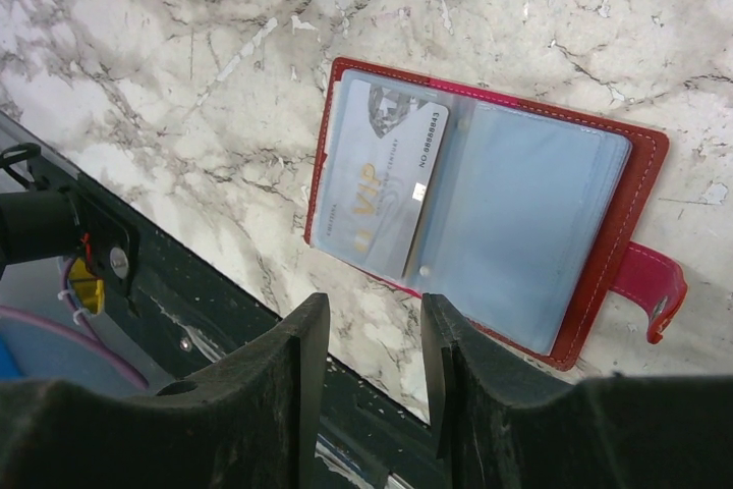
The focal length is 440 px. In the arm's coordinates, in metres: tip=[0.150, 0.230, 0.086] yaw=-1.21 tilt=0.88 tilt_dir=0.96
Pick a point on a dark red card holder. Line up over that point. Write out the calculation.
Dark red card holder: pixel (625, 269)
Where the gripper would land: (459, 265)
Gap right in the picture ≈ 0.067 m
Gap up in the picture ≈ 0.005 m
Picture right, in the arm's axes = (cos(yaw), sin(yaw)) = (cos(-1.21), sin(-1.21)) = (0.353, -0.936)
Picture up, in the arm's axes = (-sin(yaw), cos(yaw)) = (0.936, 0.353)
Move = gap right × picture right + gap up × picture up = 0.067 × (0.353, -0.936) + 0.005 × (0.936, 0.353) = (0.028, -0.061) m
New position = tip + move = (0.150, 0.230) + (0.028, -0.061) = (0.178, 0.169) m
Length of the move = √(0.028² + (-0.061)²) = 0.067 m
Lined up before moving (within 0.02 m)? 0.067 ≥ 0.02, so no
